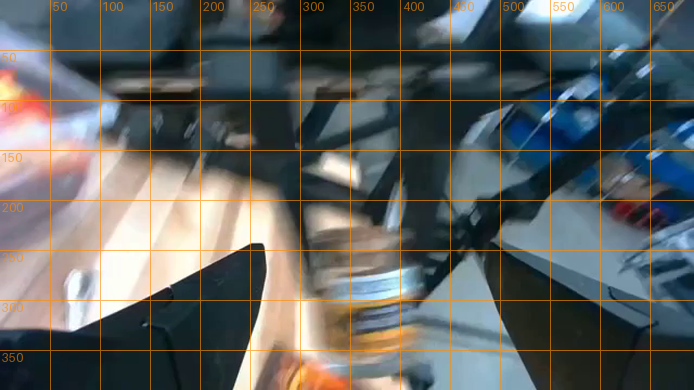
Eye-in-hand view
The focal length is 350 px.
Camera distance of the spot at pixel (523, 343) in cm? About 8.8 cm
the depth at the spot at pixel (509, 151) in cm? About 485.8 cm
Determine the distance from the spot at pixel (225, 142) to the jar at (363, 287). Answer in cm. About 53.2 cm
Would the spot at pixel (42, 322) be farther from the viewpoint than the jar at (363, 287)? Yes
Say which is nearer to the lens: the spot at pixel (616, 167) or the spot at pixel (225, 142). The spot at pixel (225, 142)
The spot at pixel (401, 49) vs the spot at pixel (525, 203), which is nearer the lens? The spot at pixel (401, 49)
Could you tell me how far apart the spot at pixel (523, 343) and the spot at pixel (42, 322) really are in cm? About 38.0 cm
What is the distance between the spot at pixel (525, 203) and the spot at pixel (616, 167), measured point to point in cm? About 517.9 cm
